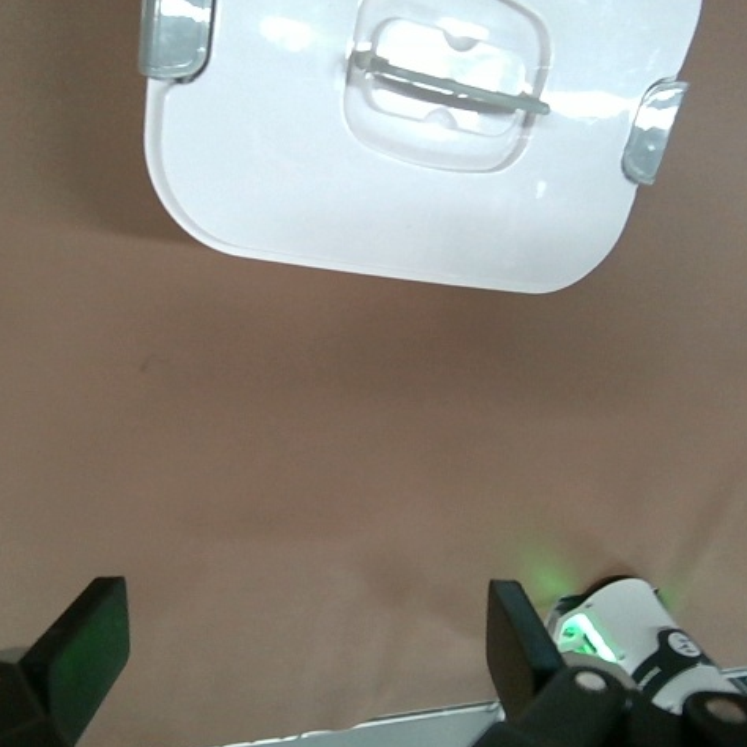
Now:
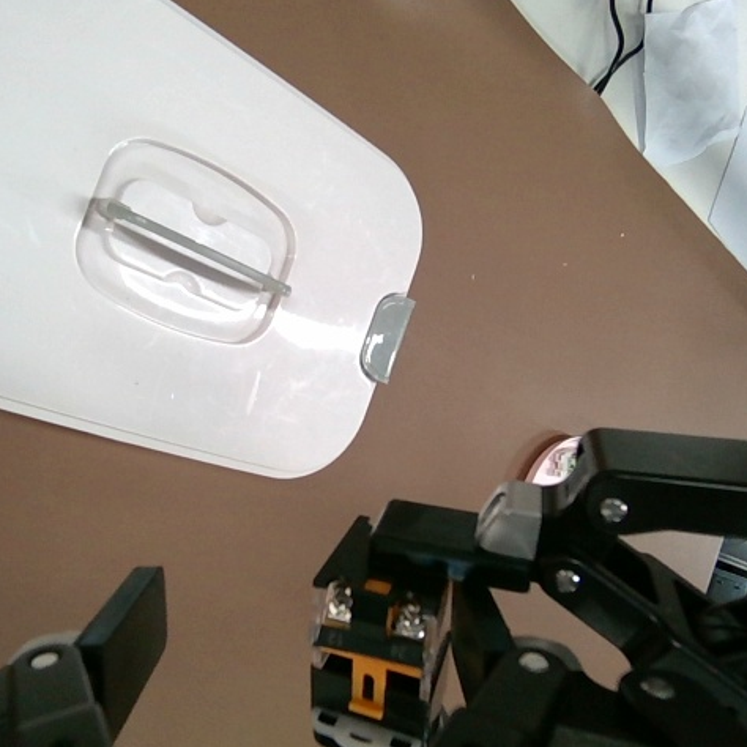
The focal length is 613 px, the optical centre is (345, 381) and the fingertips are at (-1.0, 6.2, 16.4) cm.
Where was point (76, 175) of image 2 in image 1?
[335, 34]
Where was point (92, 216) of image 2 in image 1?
[353, 72]
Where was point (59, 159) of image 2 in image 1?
[317, 22]
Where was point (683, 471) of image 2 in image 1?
out of view
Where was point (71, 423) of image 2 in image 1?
[357, 269]
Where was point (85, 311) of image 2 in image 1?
[359, 167]
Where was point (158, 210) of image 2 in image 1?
[411, 49]
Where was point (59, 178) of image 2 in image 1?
[321, 42]
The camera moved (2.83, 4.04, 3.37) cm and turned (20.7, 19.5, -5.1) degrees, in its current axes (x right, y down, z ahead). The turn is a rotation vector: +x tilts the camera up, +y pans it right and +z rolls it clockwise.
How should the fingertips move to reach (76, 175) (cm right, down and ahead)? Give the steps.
Same point in image 1: (335, 34)
Lens distortion: small
Corrected for the turn = (335, 34) rotated by (-20.7, -19.5, 5.1) degrees = (150, 268)
Disparity in y = 268 - 175 = 93 px
Pixels from centre = 268 - 381 = -113 px
Depth = (focal length * move down - pixels from centre * move ahead) / disparity = (613 * 4.04 - (-113) * 3.37) / 93 = (2476.52 - (-380.81)) / 93 = 2857.33 / 93 = 30.7 cm
Right of the camera ≈ -13.7 cm
Down from the camera ≈ -10.5 cm
Offset = (right, down, depth) - fingertips = (-13.7, -10.5, 30.7) - (-1.0, 6.2, 16.4) = (-12.7, -16.7, 14.3) cm
Between the fingers? no
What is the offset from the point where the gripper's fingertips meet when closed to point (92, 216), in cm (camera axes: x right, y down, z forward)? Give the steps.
Same point in image 1: (353, 72)
Lens distortion: small
Corrected for the turn = (353, 72) rotated by (-20.7, -19.5, 5.1) degrees = (163, 302)
Disparity in y = 302 - 216 = 86 px
Pixels from centre = 302 - 381 = -79 px
Depth = (focal length * move down - pixels from centre * move ahead) / disparity = (613 * 4.04 - (-79) * 3.37) / 86 = (2476.52 - (-266.23)) / 86 = 2742.75 / 86 = 31.9 cm
Right of the camera = (x - centre x) * depth / focal length = (92 - 345) * 31.9 / 613 = -13.2 cm
Down from the camera = (y - centre y) * depth / focal length = (216 - 381) * 31.9 / 613 = -8.6 cm
Offset = (right, down, depth) - fingertips = (-13.2, -8.6, 31.9) - (-1.0, 6.2, 16.4) = (-12.2, -14.8, 15.5) cm
Between the fingers? no
